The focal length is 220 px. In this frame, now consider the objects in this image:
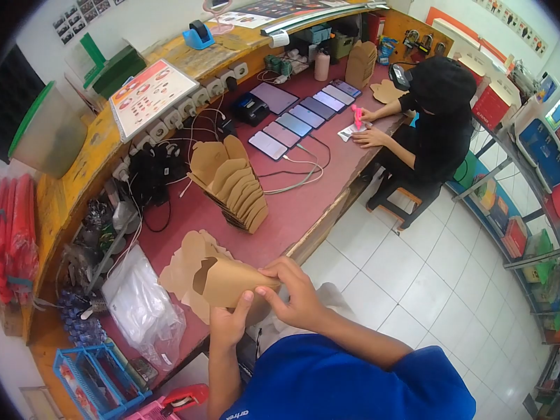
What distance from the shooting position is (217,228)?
0.734 metres

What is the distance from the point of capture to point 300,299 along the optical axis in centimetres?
30.0

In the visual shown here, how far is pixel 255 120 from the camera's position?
0.854 m

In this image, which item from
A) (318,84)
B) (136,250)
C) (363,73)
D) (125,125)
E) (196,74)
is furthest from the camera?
(318,84)

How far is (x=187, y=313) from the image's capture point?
63.5 centimetres

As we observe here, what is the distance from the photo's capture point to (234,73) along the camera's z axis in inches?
34.33

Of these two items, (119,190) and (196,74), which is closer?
(196,74)

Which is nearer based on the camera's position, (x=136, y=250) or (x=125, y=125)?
(x=125, y=125)

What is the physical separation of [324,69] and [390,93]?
36.5cm

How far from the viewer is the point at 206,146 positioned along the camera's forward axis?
0.454 metres

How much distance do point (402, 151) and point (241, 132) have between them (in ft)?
2.185

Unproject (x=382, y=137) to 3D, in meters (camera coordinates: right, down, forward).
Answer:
(0.406, -0.295, 0.762)

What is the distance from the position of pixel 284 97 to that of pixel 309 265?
1035 millimetres

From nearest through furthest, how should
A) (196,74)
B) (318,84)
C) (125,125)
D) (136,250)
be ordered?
(125,125)
(196,74)
(136,250)
(318,84)

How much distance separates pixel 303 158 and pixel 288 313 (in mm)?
627

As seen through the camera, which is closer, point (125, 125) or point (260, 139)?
point (125, 125)

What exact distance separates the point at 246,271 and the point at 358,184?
123.3cm

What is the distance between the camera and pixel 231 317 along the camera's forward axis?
0.963ft

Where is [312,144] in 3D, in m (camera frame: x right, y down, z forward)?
(0.127, -0.262, 0.829)

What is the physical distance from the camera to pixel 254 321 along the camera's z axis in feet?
1.243

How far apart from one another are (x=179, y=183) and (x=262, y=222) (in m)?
0.387

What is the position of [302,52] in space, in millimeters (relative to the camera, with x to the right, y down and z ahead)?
(110, -861, 940)

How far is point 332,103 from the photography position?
0.900 m
